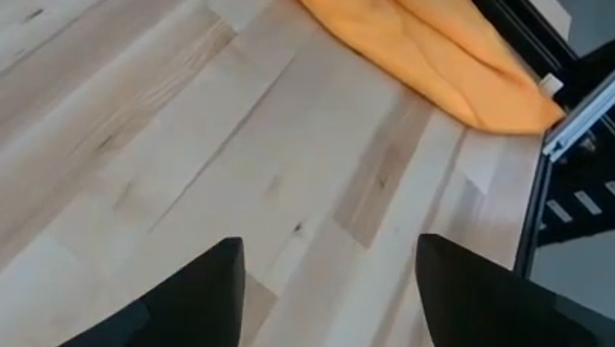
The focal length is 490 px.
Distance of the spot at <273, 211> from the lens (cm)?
Roughly 33.4 centimeters from the viewpoint.
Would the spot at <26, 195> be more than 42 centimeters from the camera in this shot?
no
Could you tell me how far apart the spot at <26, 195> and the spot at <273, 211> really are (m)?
I get 0.152 meters.
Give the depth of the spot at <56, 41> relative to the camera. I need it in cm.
About 29.0 centimeters.
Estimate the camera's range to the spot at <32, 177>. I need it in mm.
It's roughly 256 millimeters from the lens.
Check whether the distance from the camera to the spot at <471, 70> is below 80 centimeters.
yes
